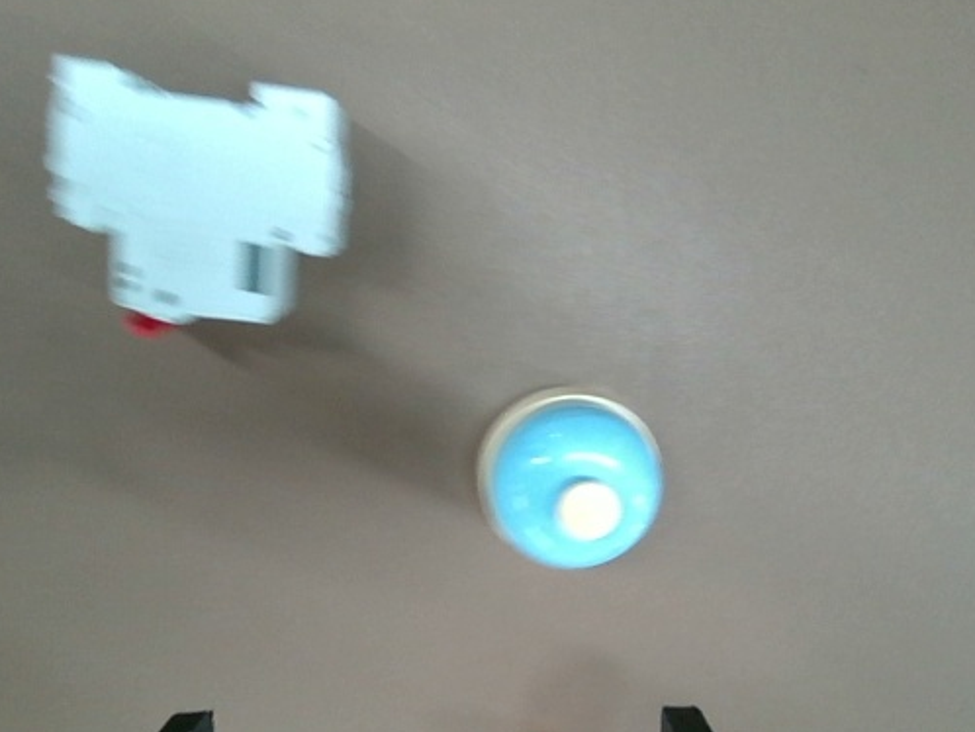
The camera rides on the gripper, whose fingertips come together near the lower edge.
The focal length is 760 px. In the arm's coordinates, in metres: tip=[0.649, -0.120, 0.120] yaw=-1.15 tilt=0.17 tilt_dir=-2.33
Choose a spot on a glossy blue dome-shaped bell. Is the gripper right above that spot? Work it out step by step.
Glossy blue dome-shaped bell: at (568, 458)
Where the gripper would land: (434, 518)
Gap right in the image ≈ 0.045 m
Gap up in the image ≈ 0.031 m
Image right, in the arm's axes = (cos(yaw), sin(yaw)) = (cos(-1.15), sin(-1.15)) = (0.408, -0.913)
Image up, in the arm's axes = (-sin(yaw), cos(yaw)) = (0.913, 0.408)
Move = gap right * image right + gap up * image up = 0.045 * (0.408, -0.913) + 0.031 * (0.913, 0.408) = (0.047, -0.028) m
Target = tip + move = (0.649, -0.120) + (0.047, -0.028) = (0.696, -0.148) m
Length of the move = sqrt(0.047^2 + (-0.028)^2) = 0.055 m
Lined up (within 0.02 m)? 0.055 >= 0.02, so no
